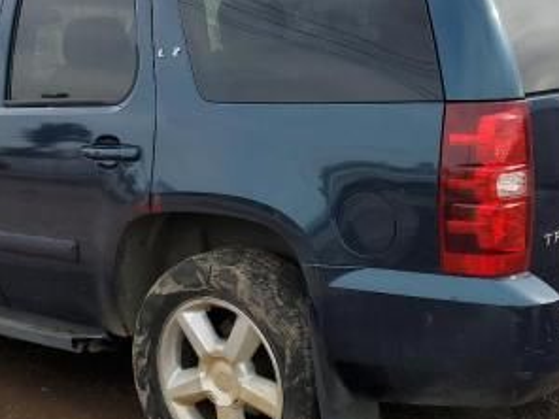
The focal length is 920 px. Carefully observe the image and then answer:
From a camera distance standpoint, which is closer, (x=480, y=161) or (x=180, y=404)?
(x=480, y=161)

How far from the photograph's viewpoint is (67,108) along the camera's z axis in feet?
11.3

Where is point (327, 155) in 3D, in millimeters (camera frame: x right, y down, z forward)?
(141, -158, 2714)

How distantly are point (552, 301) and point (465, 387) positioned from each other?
14.0 inches

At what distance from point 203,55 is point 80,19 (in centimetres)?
69

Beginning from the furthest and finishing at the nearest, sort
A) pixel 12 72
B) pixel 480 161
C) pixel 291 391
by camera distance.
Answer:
pixel 12 72
pixel 291 391
pixel 480 161

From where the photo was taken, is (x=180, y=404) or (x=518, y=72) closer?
(x=518, y=72)

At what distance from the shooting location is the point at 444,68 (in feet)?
8.36

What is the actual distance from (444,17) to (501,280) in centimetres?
74

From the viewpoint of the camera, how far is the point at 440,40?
256 cm

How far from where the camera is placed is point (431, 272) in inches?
102

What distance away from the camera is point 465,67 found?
252 centimetres

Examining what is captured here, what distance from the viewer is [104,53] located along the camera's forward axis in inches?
134

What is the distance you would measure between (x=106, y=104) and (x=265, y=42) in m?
0.70

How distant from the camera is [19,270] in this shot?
3.67m

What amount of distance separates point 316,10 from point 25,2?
1457mm

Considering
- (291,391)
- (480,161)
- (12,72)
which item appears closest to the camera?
(480,161)

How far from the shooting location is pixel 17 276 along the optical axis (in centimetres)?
369

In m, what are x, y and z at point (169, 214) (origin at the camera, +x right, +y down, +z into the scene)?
(-0.38, 0.02, 3.20)

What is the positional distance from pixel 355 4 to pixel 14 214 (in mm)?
1654

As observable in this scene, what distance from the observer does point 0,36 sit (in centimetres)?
376

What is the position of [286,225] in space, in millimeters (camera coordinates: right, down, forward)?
(19, 48, 2809)
